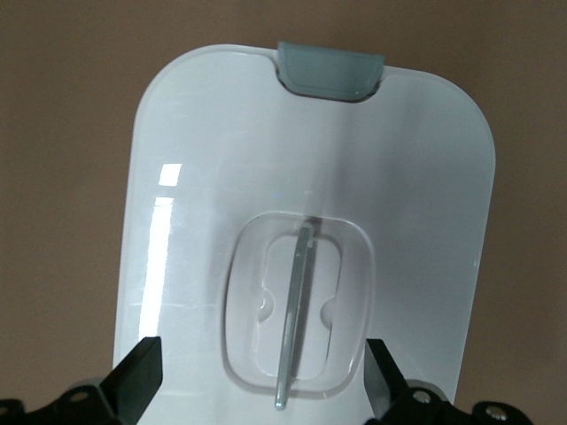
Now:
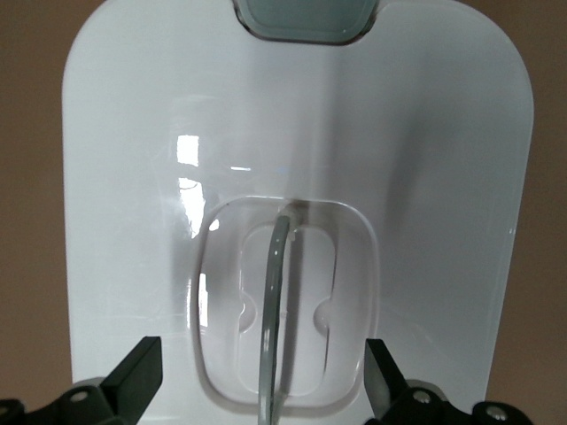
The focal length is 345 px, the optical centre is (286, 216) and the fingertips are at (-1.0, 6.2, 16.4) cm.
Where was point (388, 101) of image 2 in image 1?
[386, 146]
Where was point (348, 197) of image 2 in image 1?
[353, 217]
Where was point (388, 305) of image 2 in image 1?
[380, 306]
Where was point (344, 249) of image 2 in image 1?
[347, 258]
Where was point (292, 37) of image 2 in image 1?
[317, 94]
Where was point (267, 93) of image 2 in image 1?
[296, 134]
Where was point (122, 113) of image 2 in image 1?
[182, 142]
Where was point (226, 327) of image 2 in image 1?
[247, 317]
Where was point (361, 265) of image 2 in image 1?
[360, 272]
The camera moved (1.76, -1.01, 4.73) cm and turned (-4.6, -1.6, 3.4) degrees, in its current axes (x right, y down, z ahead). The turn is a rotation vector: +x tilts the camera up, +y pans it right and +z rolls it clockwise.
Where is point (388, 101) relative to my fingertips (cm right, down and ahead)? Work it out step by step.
Match in image 1: (386, 146)
Lens distortion: small
Without the rotation = (386, 146) rotated by (4.6, 1.6, -3.4) degrees = (393, 110)
Shift in y = 110 - 101 = 9 px, too small to triangulate
Depth by eye ≈ 16.8 cm
Right of the camera = (x - centre x) · depth / focal length = (388 - 286) · 16.8 / 345 = 5.0 cm
Down from the camera = (y - centre y) · depth / focal length = (101 - 216) · 16.8 / 345 = -5.6 cm
Offset = (right, down, depth) - fingertips = (5.0, -5.6, 16.8) - (-1.0, 6.2, 16.4) = (6.0, -11.8, 0.4) cm
Would closing now pinch that exact spot? no
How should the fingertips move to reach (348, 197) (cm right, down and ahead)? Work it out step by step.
Match in image 1: (353, 217)
Lens distortion: small
Without the rotation = (353, 217) rotated by (4.6, 1.6, -3.4) degrees = (362, 185)
Shift in x = 362 - 348 = 14 px
Pixels from centre = 362 - 286 = 76 px
Depth = (focal length · move right - pixels from centre · move ahead) / shift = (345 · 1.76 - 76 · 4.73) / 14 = (607.2 - 359.48) / 14 = 247.72 / 14 = 17.7 cm
Right of the camera = (x - centre x) · depth / focal length = (348 - 286) · 17.7 / 345 = 3.2 cm
Down from the camera = (y - centre y) · depth / focal length = (197 - 216) · 17.7 / 345 = -1.0 cm
Offset = (right, down, depth) - fingertips = (3.2, -1.0, 17.7) - (-1.0, 6.2, 16.4) = (4.2, -7.2, 1.3) cm
Would closing now pinch that exact spot? no
